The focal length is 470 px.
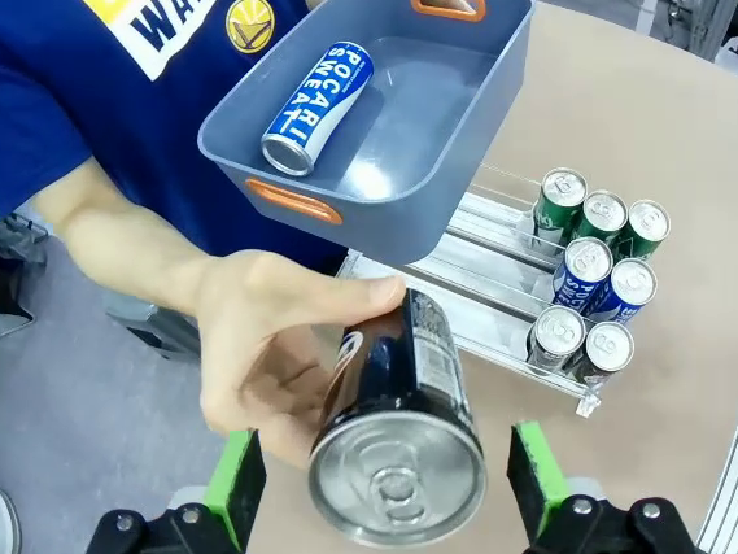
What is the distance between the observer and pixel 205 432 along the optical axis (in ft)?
4.928

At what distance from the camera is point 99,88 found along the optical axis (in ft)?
1.105

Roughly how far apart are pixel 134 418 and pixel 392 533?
173.2cm

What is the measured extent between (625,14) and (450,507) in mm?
2706

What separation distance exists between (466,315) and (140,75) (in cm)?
46.3

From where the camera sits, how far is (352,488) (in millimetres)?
143

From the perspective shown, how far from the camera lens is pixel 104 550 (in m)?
0.076

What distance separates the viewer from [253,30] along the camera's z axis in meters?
0.421

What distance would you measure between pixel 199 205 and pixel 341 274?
0.227 meters

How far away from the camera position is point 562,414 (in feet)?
1.718

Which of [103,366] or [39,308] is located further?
[39,308]

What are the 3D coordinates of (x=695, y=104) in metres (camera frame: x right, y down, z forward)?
(0.583, -0.316, 0.655)

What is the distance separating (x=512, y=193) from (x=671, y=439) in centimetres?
40.6

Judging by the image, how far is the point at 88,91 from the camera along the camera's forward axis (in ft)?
1.095

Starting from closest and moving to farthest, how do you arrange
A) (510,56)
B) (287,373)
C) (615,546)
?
(615,546) < (287,373) < (510,56)

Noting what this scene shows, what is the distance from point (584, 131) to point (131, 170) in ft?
2.116

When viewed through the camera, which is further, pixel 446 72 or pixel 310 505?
pixel 310 505

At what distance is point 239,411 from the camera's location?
0.223 meters

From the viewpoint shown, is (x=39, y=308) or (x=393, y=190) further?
(x=39, y=308)

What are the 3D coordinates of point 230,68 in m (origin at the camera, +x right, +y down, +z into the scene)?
(-0.139, -0.207, 0.419)

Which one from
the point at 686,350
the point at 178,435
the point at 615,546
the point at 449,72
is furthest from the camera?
the point at 178,435

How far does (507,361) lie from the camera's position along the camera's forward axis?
55.5cm

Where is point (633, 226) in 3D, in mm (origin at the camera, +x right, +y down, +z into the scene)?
(285, -56, 449)
